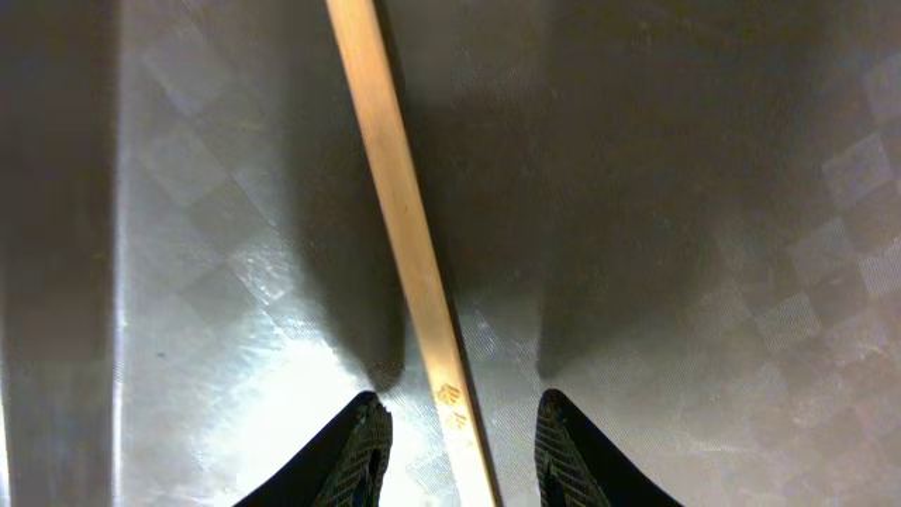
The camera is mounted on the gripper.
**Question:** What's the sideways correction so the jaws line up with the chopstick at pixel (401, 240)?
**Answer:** Left by 9 mm

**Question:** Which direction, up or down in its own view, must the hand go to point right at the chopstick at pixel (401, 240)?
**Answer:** Up

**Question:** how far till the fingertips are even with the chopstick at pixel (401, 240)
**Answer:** 12 mm

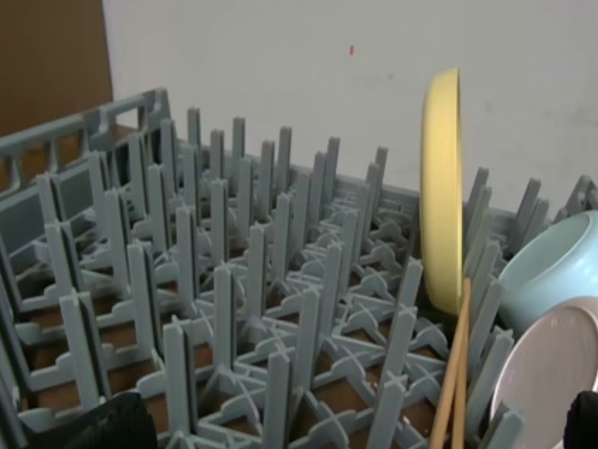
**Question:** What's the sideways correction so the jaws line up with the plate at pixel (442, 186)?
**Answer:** Right by 54 mm

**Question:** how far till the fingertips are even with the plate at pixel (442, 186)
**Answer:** 197 mm

